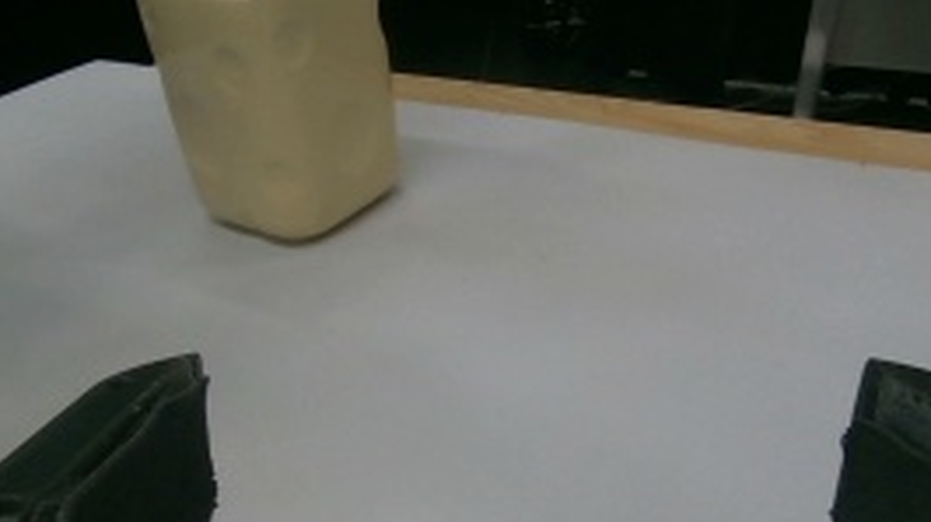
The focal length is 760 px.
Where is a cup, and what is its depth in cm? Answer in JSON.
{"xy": [278, 85], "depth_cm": 30.9}
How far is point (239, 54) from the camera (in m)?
0.300
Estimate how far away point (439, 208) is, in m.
0.375
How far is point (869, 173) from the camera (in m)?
0.359
